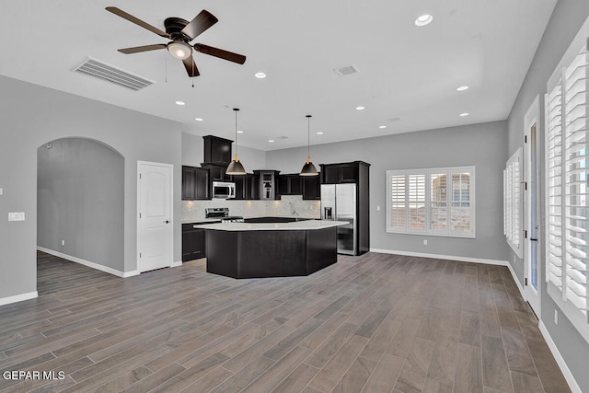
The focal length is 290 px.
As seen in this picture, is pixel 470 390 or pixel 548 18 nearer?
pixel 470 390

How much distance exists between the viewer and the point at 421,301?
12.9 ft

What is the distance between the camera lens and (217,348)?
8.88 ft

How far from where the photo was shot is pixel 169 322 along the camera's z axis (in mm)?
3289

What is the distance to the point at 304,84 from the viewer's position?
418cm

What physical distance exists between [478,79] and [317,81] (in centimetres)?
224

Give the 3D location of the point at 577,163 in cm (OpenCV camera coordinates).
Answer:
(191, -22, 194)

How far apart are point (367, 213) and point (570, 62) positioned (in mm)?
5764

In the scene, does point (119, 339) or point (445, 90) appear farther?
point (445, 90)

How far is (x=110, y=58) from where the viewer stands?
3.43 m

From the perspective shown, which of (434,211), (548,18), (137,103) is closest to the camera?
(548,18)

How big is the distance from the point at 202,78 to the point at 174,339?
3245 mm

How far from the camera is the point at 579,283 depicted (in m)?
1.80

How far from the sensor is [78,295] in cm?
420

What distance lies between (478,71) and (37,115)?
20.2 ft

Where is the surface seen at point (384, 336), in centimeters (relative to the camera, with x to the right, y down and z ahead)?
(92, 143, 295)

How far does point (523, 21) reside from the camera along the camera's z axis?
2732mm

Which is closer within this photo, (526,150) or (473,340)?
(473,340)

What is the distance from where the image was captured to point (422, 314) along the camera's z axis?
138 inches

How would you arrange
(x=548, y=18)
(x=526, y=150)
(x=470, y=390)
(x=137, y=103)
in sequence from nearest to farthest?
1. (x=470, y=390)
2. (x=548, y=18)
3. (x=526, y=150)
4. (x=137, y=103)

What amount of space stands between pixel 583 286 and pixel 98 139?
6178mm

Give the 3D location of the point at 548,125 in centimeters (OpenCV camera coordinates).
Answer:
(225, -63, 254)

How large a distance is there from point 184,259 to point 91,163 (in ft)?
8.95
